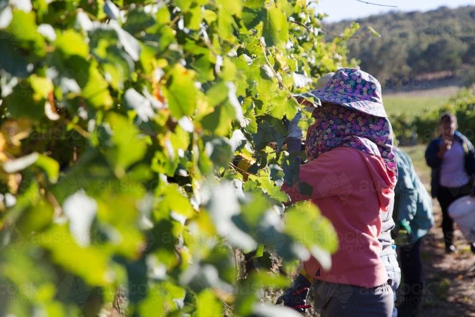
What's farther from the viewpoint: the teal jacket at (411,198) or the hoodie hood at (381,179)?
The teal jacket is further.
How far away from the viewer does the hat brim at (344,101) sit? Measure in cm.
Roughly 268.9 cm from the viewpoint.
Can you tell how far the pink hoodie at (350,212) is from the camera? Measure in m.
About 2.691 m.
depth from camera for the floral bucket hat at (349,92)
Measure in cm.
Roughly 275.9 cm.
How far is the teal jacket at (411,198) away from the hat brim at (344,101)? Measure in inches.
About 59.0 in.
